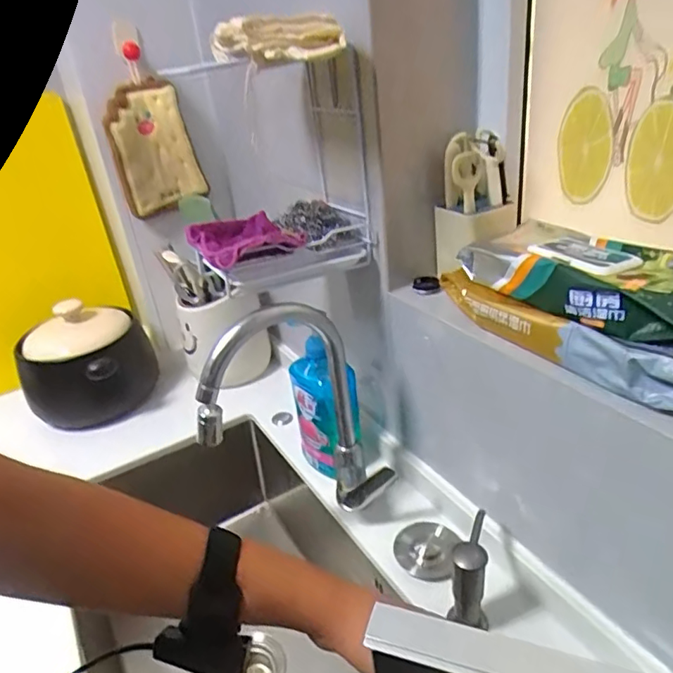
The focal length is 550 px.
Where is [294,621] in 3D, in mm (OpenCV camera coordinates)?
(-31, 209, 401)

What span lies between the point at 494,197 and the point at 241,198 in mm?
558

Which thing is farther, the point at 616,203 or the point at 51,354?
the point at 51,354

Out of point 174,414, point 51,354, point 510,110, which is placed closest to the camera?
point 510,110

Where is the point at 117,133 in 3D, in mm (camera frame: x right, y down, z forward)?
(-371, -344, 925)

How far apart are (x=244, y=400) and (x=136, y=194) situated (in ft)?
1.396

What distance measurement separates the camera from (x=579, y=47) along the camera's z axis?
1.911 feet

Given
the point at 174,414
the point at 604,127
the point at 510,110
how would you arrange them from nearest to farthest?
the point at 604,127 → the point at 510,110 → the point at 174,414

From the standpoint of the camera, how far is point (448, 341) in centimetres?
64.9

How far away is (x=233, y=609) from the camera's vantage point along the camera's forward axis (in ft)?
1.293

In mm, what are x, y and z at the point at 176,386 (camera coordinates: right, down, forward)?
(-321, 101, 1094)

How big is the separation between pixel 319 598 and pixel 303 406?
42.4cm

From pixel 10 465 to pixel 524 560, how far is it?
540mm

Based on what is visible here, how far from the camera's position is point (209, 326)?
102.7 cm

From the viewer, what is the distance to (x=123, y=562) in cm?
39.0

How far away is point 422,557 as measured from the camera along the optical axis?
26.89 inches

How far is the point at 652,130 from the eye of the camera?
1.723 feet

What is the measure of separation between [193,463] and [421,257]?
0.638 meters

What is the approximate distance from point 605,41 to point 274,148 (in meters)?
0.585

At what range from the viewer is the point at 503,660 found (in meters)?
0.298

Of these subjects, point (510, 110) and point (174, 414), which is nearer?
point (510, 110)

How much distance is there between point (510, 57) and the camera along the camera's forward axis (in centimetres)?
59.2

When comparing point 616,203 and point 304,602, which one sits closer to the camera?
point 304,602
